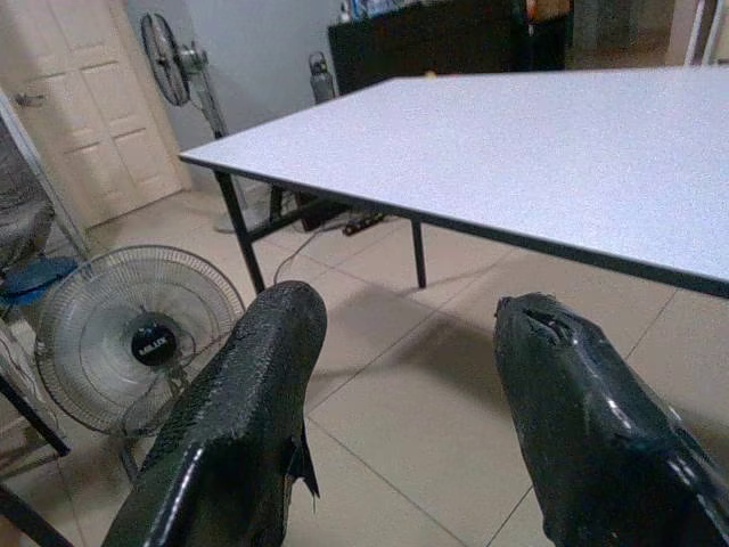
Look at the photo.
Tell me the distance between the spot at [168, 299] and the spot at [106, 310]. Measure in mm. -> 123
Between the spot at [654, 268] and the spot at [386, 466], which is at greater depth? -> spot at [386, 466]
Work out whether the spot at [168, 299] or the spot at [556, 356] is the more distant one. -> spot at [168, 299]
Depth-wise, how much farther is the spot at [100, 341] than the spot at [214, 389]? Measure in mm. -> 902
What's the range from the camera to the spot at [106, 310]? Measure in mm. -> 975
